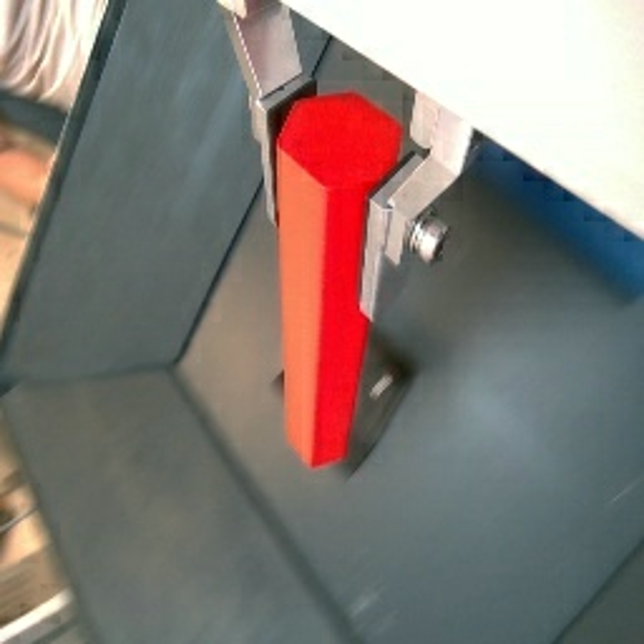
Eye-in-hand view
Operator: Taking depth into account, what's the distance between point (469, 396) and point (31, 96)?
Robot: 92.1 centimeters
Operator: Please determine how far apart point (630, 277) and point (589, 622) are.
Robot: 21.9 centimeters
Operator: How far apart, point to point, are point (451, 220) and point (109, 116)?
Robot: 40.2 centimeters
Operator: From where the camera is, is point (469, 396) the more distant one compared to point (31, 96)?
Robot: No
